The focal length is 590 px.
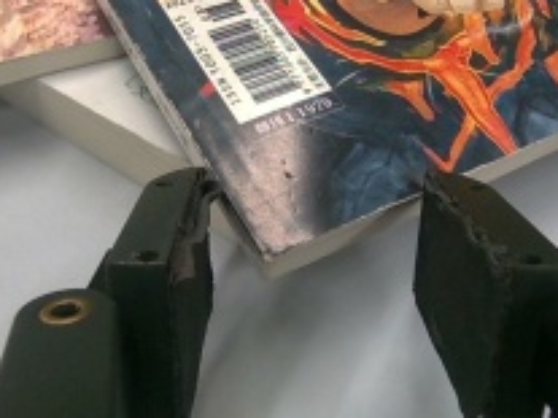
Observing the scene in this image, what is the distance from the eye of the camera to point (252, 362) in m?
0.113

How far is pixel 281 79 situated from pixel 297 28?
0.048ft

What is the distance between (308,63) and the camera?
0.112 m

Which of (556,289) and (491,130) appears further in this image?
(491,130)

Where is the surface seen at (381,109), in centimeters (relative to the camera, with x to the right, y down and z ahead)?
(1.9, -1.8, 10.8)

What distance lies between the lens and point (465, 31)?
12.5 centimetres

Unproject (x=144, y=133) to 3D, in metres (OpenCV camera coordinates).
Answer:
(-0.027, -0.015, 0.116)

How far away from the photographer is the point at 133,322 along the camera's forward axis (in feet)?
0.239

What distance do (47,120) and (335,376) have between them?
86mm

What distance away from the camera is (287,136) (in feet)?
0.337

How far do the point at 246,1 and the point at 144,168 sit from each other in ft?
0.133

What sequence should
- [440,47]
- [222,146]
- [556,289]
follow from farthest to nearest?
[440,47] → [222,146] → [556,289]

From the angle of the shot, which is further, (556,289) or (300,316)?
(300,316)

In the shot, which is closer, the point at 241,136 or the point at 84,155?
the point at 241,136

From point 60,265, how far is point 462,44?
3.72 inches

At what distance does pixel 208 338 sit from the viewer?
0.375 ft

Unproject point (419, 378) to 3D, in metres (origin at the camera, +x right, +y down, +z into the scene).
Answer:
(0.028, 0.034, 0.115)

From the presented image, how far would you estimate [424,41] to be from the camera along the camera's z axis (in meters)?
0.120

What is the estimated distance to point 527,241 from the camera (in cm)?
7.7

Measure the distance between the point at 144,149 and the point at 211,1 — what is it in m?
0.033

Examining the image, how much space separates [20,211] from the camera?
0.124 meters

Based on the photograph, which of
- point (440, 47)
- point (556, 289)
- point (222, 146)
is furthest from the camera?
point (440, 47)
